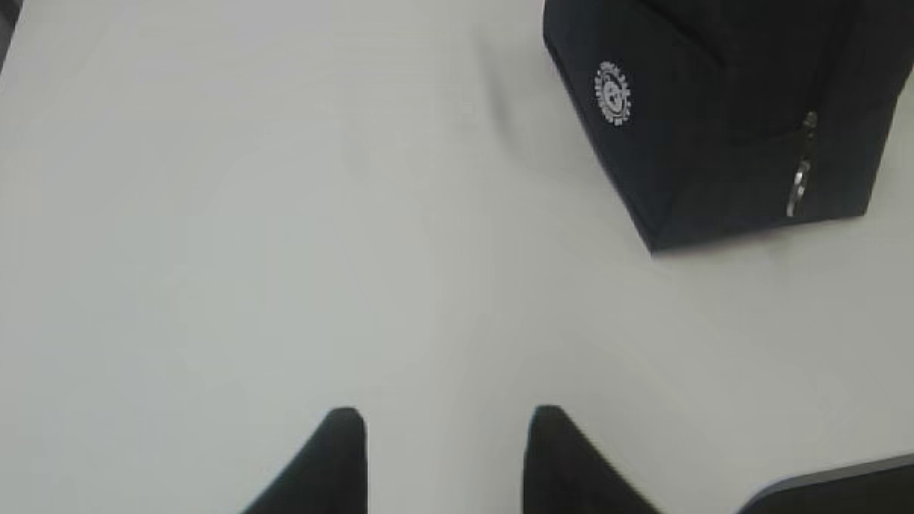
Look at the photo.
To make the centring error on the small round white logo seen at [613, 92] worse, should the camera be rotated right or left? Left
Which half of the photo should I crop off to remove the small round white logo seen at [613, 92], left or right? Right
